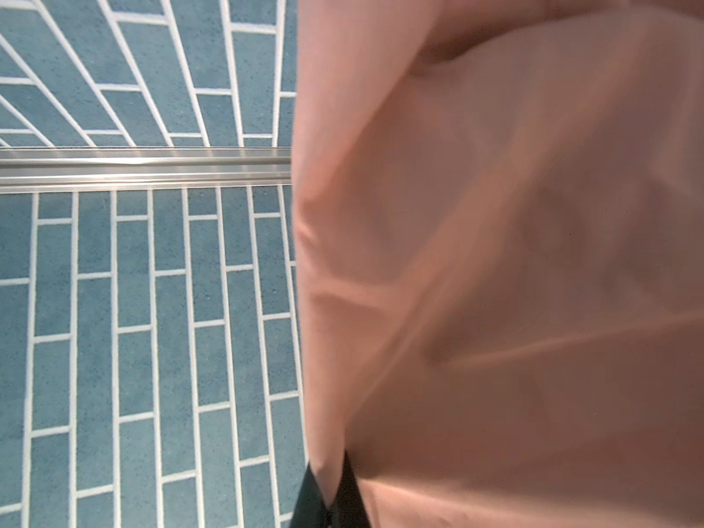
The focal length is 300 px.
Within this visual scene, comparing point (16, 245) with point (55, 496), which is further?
point (16, 245)

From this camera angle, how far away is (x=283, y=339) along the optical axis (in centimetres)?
38.7

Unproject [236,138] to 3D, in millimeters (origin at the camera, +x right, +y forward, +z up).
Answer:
(-153, 385, 151)

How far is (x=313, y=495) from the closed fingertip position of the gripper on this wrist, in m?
0.024

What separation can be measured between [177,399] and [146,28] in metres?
0.352

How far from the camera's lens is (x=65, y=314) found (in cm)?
32.8

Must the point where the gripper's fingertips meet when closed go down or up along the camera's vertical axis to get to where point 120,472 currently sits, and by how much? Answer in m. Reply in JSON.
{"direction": "down", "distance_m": 0.165}

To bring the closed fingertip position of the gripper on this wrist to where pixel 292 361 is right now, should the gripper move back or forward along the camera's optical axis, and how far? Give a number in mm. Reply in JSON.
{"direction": "forward", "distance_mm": 292}

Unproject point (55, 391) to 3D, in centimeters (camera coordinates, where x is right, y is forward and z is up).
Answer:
(-34.5, 30.4, -13.8)

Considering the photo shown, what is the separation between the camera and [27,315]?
0.316 metres

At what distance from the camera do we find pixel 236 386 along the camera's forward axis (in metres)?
0.356

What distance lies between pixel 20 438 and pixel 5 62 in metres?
0.353

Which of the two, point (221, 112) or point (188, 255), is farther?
point (188, 255)

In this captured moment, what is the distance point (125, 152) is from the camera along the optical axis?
0.362m

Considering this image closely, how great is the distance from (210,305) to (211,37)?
26.9 cm

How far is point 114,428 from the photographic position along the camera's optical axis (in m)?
0.310

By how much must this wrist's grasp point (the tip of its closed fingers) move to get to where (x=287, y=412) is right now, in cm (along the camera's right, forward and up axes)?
(-7.5, 27.4, -12.2)

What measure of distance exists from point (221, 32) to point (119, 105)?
5.63 inches

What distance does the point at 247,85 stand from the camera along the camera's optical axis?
1.033 feet

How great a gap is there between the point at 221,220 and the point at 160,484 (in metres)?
0.311

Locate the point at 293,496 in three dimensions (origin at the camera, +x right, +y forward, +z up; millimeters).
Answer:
(-72, 339, -267)

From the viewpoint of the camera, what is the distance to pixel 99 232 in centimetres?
35.9

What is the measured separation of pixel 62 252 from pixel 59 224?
34mm

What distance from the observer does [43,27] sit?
23.1 cm

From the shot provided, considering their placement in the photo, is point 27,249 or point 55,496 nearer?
point 55,496
